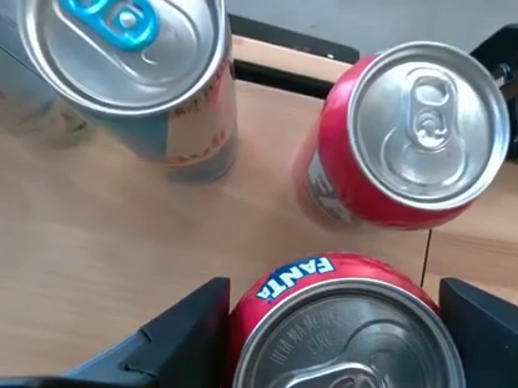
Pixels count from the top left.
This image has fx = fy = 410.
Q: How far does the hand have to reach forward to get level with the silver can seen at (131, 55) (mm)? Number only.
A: 23
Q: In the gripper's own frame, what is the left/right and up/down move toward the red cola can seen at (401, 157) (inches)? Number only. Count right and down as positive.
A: (0.8, -1.2)
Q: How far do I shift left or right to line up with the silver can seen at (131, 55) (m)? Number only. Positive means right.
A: -0.058
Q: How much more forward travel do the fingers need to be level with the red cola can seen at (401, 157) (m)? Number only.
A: 0.036
